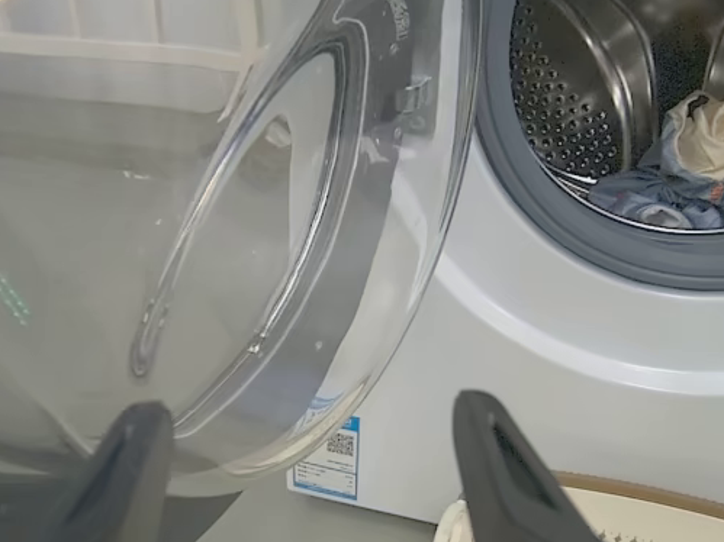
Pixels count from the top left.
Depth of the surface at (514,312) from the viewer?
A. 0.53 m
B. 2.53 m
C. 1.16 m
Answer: A
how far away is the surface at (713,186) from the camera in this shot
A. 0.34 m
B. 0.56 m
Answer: B
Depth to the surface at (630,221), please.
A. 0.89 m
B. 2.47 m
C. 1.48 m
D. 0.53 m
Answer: D
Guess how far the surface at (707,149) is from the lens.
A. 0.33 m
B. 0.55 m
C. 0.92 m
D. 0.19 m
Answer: B
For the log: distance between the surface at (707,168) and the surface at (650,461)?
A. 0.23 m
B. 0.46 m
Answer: A
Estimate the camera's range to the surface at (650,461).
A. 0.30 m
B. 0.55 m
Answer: B
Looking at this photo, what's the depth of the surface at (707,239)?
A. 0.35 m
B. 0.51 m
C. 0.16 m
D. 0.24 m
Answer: B
